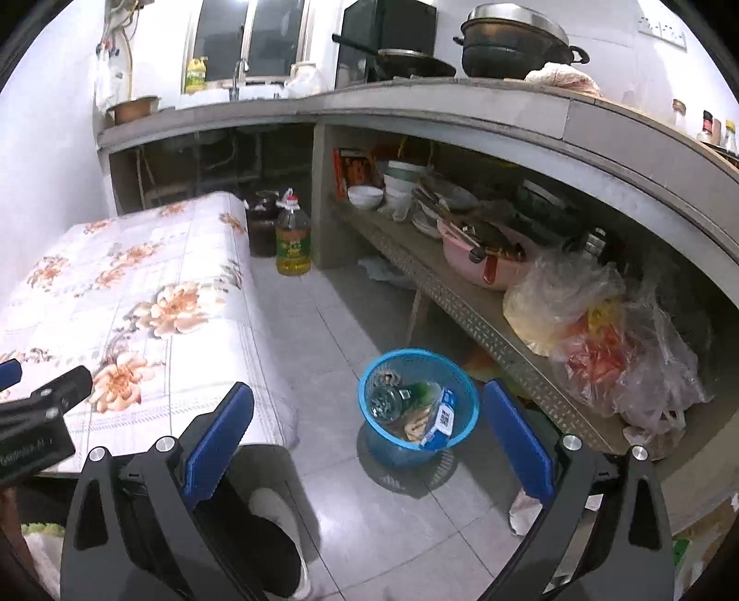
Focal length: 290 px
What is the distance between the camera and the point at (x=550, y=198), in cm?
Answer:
60 cm
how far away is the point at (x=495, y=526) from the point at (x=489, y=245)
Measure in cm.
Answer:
66 cm
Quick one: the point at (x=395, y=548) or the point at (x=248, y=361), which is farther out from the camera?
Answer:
the point at (x=395, y=548)
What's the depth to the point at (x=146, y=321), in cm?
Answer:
27 cm
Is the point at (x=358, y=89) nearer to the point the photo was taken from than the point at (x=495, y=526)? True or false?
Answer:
false
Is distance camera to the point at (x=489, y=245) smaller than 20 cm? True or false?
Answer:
false
